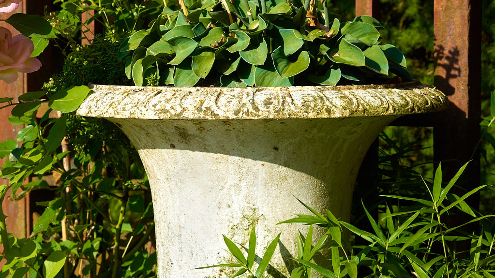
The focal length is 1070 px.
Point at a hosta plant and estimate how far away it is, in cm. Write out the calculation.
Position in the image: (257, 29)
Edge pixels: (133, 34), (403, 54)
Size in the image = √((403 − 133)² + (54 − 34)²) = 271 px
Real size ≈ 32.9 cm
Distance from the camera = focal length × real size / size in the image = 1070 × 32.9 / 271 = 129.9 cm
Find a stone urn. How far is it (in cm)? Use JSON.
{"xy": [238, 197], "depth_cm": 127.2}
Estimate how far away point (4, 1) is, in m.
1.26
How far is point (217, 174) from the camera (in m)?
1.27
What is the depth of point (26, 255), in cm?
135.5
